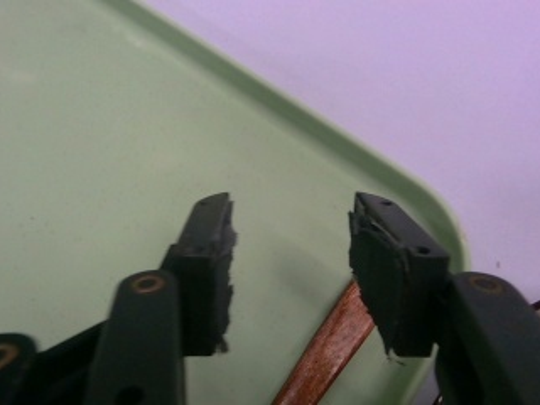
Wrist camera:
Operator: what depth is point (510, 64) at
Give it in centimeters.
Robot: 18.5
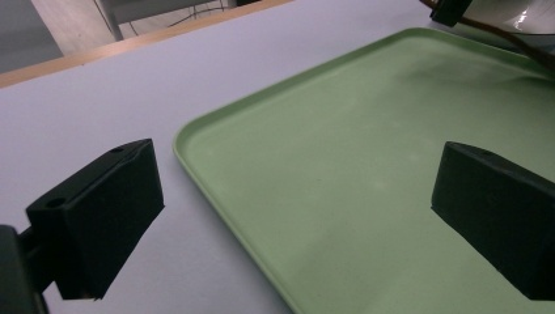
Operator: what depth is point (284, 35) at
Give it in centimeters.
Robot: 41.0
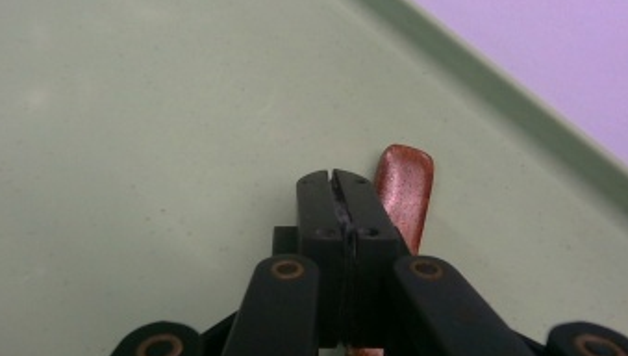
Operator: what depth is point (197, 175) at
Give it in centimeters.
Robot: 12.3
